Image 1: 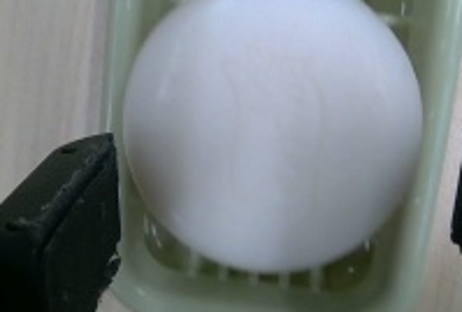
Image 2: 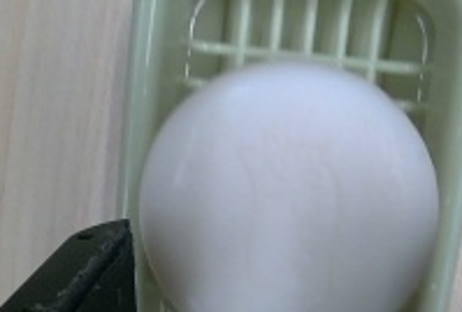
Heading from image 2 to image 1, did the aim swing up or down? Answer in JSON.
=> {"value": "down"}
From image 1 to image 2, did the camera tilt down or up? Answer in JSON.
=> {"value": "up"}
